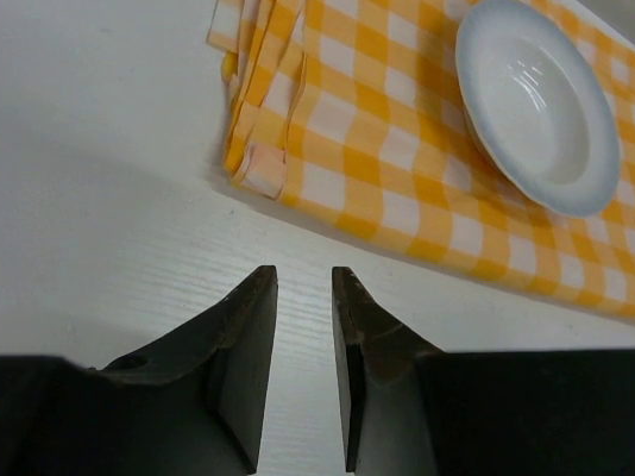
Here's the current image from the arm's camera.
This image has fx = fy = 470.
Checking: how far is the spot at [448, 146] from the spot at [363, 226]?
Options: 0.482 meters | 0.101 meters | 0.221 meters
0.101 meters
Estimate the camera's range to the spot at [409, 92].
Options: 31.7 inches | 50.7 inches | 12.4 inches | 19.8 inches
12.4 inches
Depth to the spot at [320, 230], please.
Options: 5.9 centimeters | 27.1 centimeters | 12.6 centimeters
27.1 centimeters
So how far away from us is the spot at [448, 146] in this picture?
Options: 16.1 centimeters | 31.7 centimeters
31.7 centimeters
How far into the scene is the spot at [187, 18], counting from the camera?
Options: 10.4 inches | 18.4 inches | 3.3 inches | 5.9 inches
10.4 inches
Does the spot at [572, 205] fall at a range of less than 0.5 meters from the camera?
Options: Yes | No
Yes
